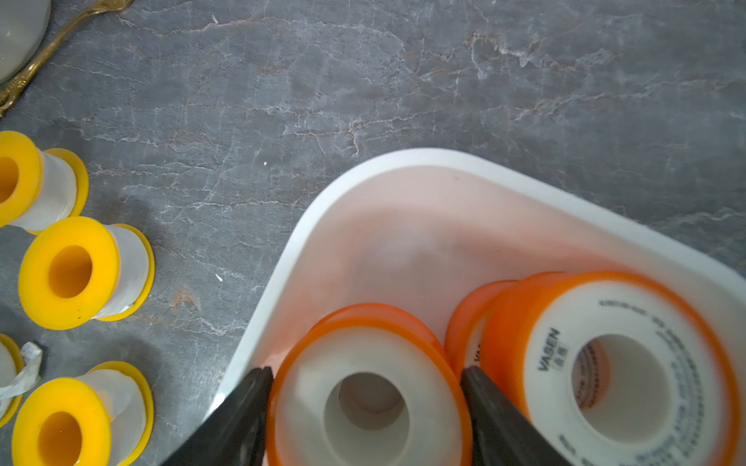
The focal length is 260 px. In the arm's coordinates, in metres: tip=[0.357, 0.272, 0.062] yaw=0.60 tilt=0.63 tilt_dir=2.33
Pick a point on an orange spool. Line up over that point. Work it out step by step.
Orange spool: pixel (672, 379)
Where the gripper would land: (377, 345)
Offset right in the image ≈ 0.100 m
Offset up in the image ≈ 0.006 m (as if seen from straight overhead; perspective puts the point's pixel below the landing spot)
Image right, in the arm's axes = (cos(yaw), sin(yaw)) = (cos(0.60), sin(0.60)) = (0.825, 0.565)
Image up, in the arm's axes = (-sin(yaw), cos(yaw)) = (-0.565, 0.825)
Move = offset right × image right + offset up × image up = 0.100 × (0.825, 0.565) + 0.006 × (-0.565, 0.825) = (0.079, 0.061) m
Goal = tip + move = (0.357, 0.272) + (0.079, 0.061) = (0.436, 0.333) m
Length of the move = √(0.079² + 0.061²) = 0.100 m
Lined up before moving (within 0.02 m)? 0.100 ≥ 0.02, so no
